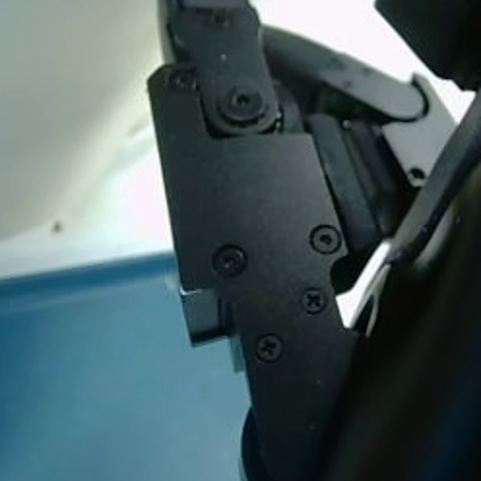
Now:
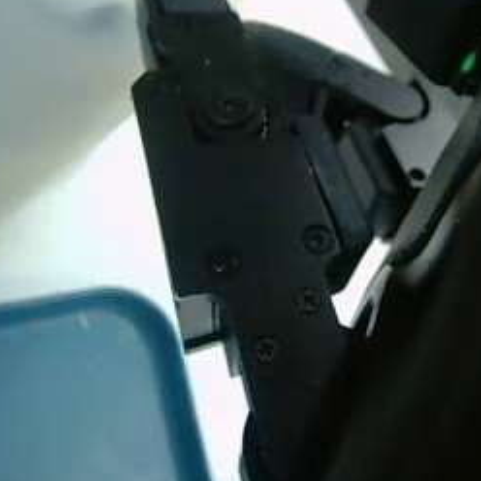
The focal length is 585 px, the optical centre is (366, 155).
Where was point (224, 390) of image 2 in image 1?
hidden
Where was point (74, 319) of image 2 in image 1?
[161, 280]
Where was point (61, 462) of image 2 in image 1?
[159, 413]
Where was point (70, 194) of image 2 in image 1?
[147, 170]
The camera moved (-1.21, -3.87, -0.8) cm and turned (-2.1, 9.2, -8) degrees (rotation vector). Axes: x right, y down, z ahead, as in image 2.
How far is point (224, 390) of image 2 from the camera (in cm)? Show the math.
Match in image 1: hidden, so can't triangulate
Depth ≈ 28.7 cm
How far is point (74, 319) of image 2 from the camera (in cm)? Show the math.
Match in image 1: (161, 280)
Lens distortion: small
Without the rotation = (161, 280) rotated by (2.1, -9.2, 8) degrees = (35, 228)
Disparity in y = 228 − 319 = -91 px
Pixels from centre = 228 − 155 = 73 px
Depth = (focal length × move down − pixels from centre × move ahead) ÷ disparity = (585 × (-3.87) − 73 × (-0.8)) ÷ (-91) = (-2263.95 − (-58.4)) ÷ (-91) = -2205.55 ÷ (-91) = 24.2 cm
